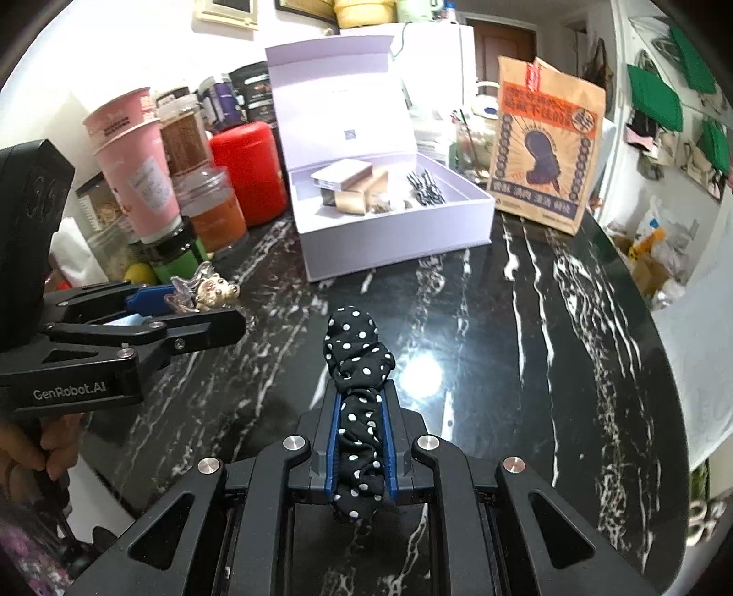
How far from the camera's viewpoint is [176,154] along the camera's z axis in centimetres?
26.3

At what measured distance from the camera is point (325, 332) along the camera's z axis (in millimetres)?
245

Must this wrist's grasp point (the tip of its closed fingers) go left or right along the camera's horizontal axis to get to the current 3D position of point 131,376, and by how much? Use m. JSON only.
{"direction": "left", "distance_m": 0.080}

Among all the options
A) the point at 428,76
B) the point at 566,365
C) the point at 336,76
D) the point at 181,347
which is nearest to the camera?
the point at 181,347

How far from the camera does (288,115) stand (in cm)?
37.0

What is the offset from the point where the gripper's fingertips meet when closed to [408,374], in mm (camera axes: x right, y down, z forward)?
(35, 10, 78)

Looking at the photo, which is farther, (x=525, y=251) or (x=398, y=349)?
(x=525, y=251)

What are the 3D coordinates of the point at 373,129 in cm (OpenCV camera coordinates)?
(2.1, -30.6, 40.1)

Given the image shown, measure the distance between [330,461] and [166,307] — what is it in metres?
0.150

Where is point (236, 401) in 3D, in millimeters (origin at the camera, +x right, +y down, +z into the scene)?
(-99, 71, 202)

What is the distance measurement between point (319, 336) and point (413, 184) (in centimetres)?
24.9

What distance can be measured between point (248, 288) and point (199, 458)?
0.190 m

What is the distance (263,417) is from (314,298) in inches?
5.04

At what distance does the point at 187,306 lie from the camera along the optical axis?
140mm

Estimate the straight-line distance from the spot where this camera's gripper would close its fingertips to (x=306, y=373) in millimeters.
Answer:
98

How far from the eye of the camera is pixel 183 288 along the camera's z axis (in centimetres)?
14.8

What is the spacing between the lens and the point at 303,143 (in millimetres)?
390

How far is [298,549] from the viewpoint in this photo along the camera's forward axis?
12.5cm

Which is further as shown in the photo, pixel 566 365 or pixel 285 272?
pixel 285 272

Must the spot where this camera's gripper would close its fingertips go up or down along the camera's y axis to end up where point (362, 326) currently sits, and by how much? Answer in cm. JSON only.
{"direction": "up", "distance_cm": 3.0}

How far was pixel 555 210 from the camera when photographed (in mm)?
317

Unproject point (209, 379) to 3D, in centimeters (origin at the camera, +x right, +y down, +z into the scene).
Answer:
(-13.3, 5.9, 21.8)

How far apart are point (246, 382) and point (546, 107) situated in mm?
462

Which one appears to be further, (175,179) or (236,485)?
(175,179)

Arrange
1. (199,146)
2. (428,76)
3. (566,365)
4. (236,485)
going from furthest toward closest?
(428,76) → (199,146) → (566,365) → (236,485)

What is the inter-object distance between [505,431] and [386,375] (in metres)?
0.118

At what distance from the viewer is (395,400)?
102 millimetres
